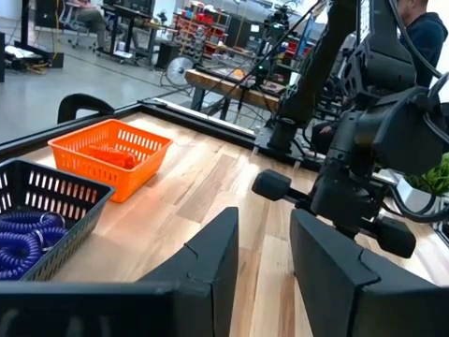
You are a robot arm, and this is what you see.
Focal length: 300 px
**What's the left-right separation from the fingertips to the orange keychain? I need it in cm.**
Left 19.6 cm

**Is the separation between the black basket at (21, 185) and the tool tip below 60 cm?**
Yes

**How far ahead of the fingertips is the orange keychain, measured along the gripper's pointing direction? I need it in cm.**
34.8 cm

